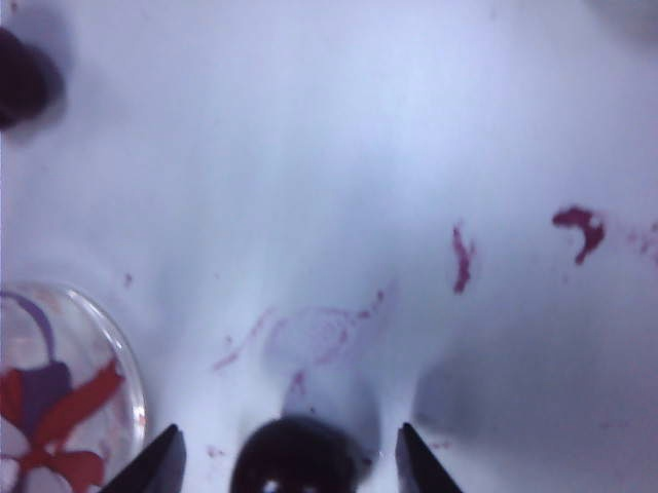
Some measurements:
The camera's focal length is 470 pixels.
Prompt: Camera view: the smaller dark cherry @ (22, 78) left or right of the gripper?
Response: left

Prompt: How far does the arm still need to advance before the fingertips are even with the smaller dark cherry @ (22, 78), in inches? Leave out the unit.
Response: 2.6

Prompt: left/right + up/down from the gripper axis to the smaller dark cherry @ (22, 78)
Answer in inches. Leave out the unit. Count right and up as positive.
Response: (-3.0, 2.1)

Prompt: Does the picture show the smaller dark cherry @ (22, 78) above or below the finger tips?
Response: above

